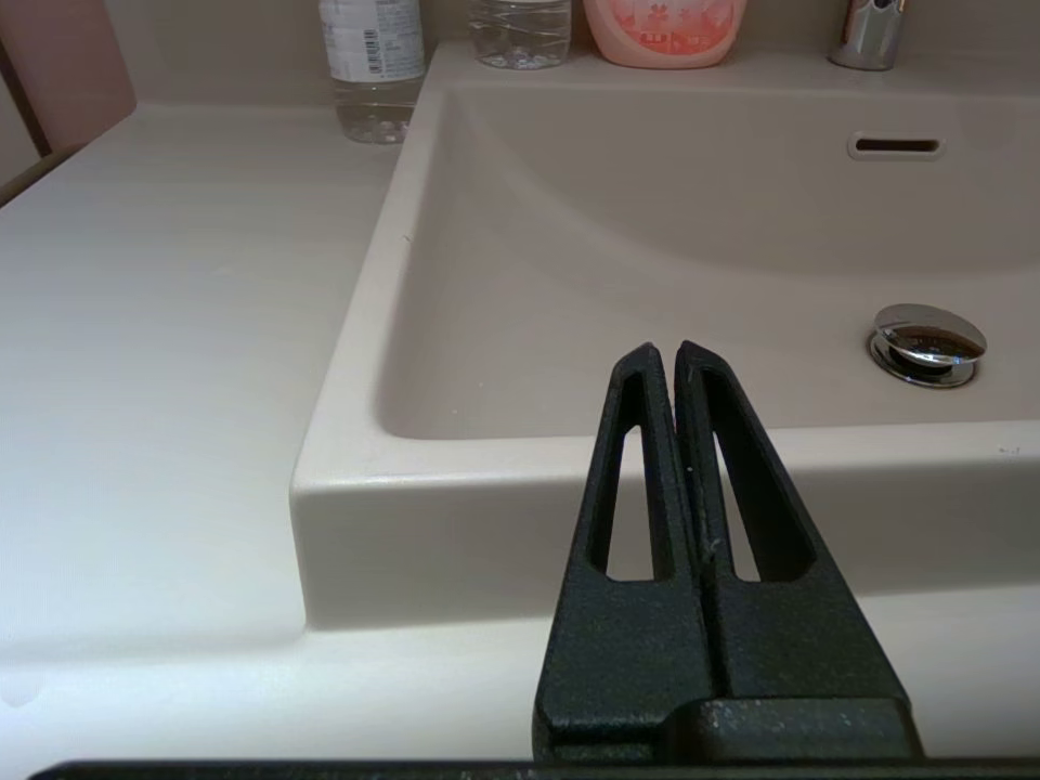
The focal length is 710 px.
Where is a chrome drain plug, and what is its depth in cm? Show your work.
Pixel: (927, 343)
Opposite edges: (873, 325), (978, 367)
Size in pixels = √((978 − 873)² + (367 − 325)²) = 113 px
Real size ≈ 6.5 cm
Depth = focal length × real size ÷ size in pixels = 710 × 6.5 ÷ 113 = 40.8 cm
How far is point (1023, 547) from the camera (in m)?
0.198
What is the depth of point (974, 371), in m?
0.412
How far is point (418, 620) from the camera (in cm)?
18.9
